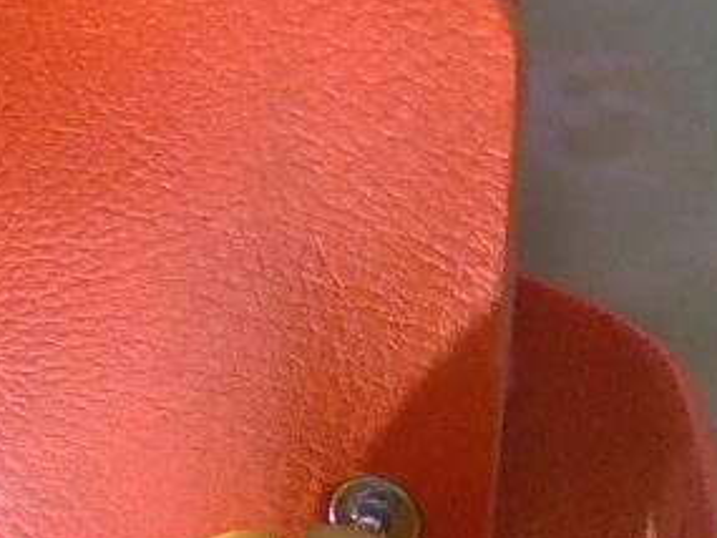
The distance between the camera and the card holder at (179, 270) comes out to 0.086 m.
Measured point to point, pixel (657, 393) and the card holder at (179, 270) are 0.042 m apart.
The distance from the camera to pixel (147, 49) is 0.080 m.
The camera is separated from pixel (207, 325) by 0.088 m.
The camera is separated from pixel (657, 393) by 0.084 m.
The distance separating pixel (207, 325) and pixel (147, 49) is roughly 0.025 m.
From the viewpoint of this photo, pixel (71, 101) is 0.084 m away.
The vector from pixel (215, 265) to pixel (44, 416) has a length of 0.028 m.
